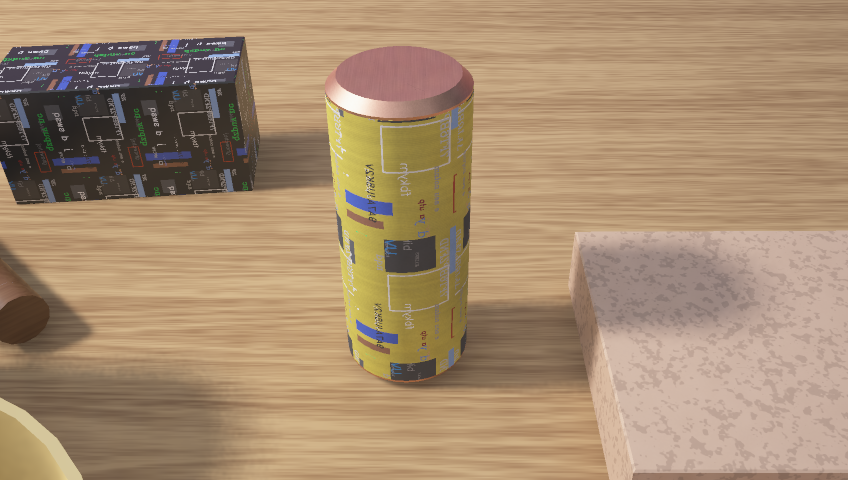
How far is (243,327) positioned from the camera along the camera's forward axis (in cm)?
37.2

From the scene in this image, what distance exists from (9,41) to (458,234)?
509 mm

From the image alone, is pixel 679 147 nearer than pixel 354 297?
No

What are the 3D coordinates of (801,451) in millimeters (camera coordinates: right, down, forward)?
(128, 72, 271)

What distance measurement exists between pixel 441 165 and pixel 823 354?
6.55 inches

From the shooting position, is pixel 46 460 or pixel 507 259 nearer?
pixel 46 460

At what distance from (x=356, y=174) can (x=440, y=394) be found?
0.11 metres

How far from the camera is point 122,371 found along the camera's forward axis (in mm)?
350

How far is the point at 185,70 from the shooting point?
17.05 inches

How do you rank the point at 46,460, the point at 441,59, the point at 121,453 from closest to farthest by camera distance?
1. the point at 46,460
2. the point at 441,59
3. the point at 121,453

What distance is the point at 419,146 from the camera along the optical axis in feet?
0.89

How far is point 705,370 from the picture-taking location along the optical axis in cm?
30.1

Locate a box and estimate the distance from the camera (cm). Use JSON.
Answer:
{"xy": [127, 120], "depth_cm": 42.9}

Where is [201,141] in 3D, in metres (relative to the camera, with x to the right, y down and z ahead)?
(-0.123, -0.055, 0.441)

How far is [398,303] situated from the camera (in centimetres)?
31.1

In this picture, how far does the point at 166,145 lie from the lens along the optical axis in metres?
0.44

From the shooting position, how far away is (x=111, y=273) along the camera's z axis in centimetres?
40.5

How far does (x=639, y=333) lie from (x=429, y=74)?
0.13 metres
